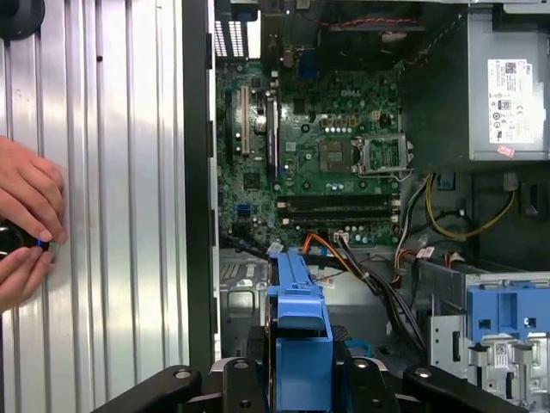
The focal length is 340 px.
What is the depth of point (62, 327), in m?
0.46
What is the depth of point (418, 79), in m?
0.41
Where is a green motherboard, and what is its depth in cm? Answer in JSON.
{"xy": [325, 185], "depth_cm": 45.3}
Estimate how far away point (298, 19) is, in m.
0.34
